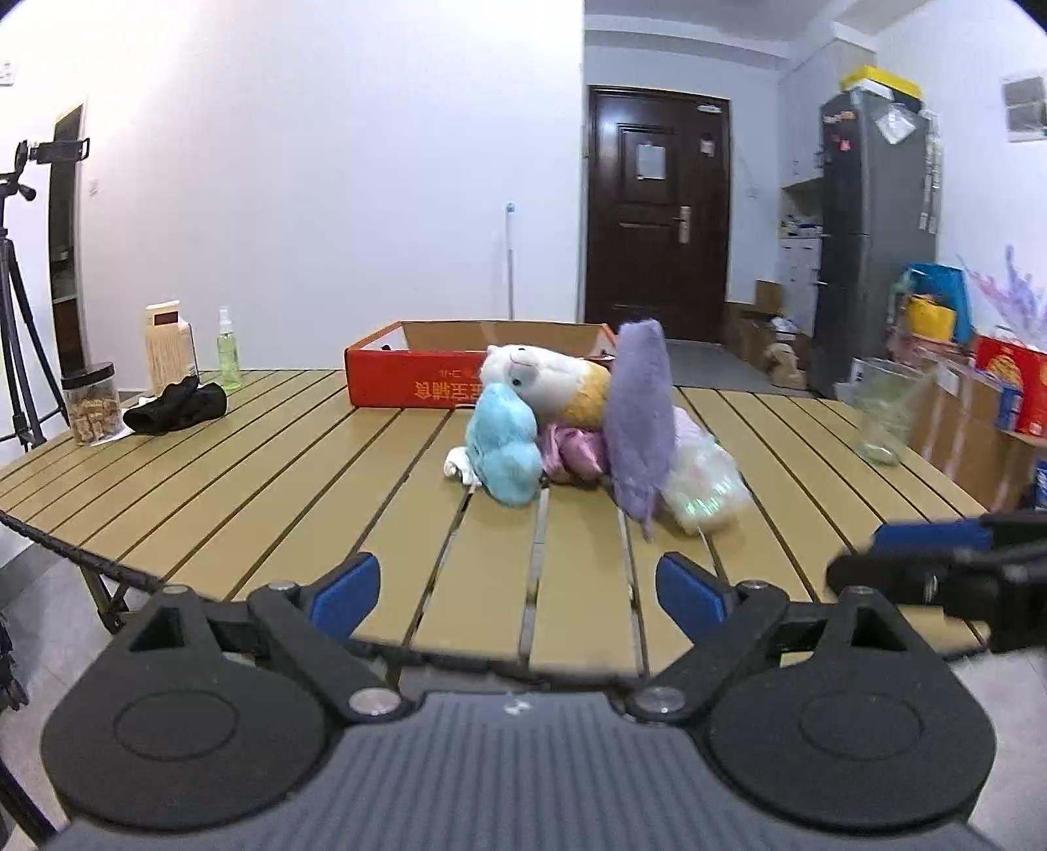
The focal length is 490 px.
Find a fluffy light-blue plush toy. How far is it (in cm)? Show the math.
Position in the image: (503, 453)
Opposite edges: (494, 384), (510, 505)
Apparent size = √((510 − 494)² + (505 − 384)²) = 122 px
Real size ≈ 9.4 cm
Depth = focal length × real size / apparent size = 490 × 9.4 / 122 = 37.8 cm
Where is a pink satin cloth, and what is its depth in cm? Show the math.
Position in the image: (572, 453)
Opposite edges: (571, 427), (575, 480)
Apparent size = √((575 − 571)² + (480 − 427)²) = 53 px
Real size ≈ 4.3 cm
Depth = focal length × real size / apparent size = 490 × 4.3 / 53 = 39.8 cm
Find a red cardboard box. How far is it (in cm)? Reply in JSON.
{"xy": [409, 364], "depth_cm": 56.2}
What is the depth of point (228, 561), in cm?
28.5
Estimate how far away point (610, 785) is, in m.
0.043
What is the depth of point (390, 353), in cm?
55.9
